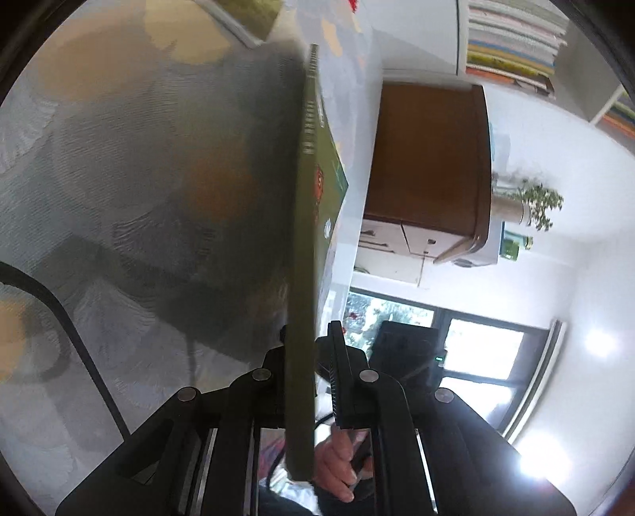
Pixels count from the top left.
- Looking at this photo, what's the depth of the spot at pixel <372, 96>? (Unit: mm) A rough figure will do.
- As far as I can tell, the spot at pixel <372, 96> is 330 millimetres from the camera.
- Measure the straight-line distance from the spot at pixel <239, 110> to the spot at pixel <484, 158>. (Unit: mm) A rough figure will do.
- The 3D distance between the spot at pixel <239, 110> and the spot at pixel <484, 158> comes to 478 millimetres.
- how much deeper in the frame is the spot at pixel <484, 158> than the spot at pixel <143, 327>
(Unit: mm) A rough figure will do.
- The range offset of the spot at pixel <484, 158> beyond the spot at pixel <143, 327> is 287 millimetres.
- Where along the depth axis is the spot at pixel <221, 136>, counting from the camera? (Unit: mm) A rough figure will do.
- The depth of the spot at pixel <221, 136> is 96 millimetres.
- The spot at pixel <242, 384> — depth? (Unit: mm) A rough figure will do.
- The camera sees the spot at pixel <242, 384> at a depth of 72 millimetres.
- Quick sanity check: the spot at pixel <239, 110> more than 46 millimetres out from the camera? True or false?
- True
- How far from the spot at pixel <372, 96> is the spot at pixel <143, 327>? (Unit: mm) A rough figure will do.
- The 3D distance between the spot at pixel <143, 327> and the spot at pixel <372, 96> comes to 430 millimetres.
